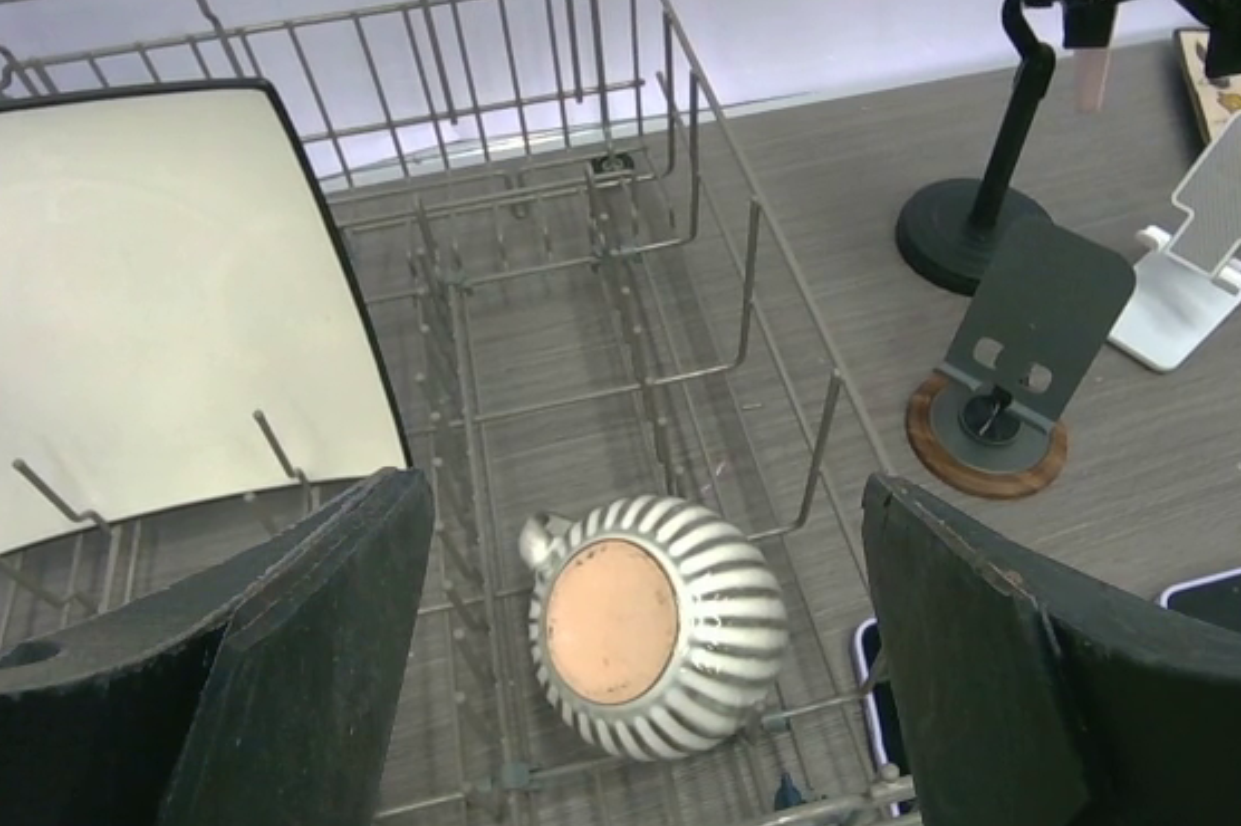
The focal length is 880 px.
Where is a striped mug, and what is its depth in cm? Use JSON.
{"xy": [659, 621], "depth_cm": 31.1}
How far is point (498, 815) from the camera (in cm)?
39.0
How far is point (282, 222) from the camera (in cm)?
35.6
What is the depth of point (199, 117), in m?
0.322
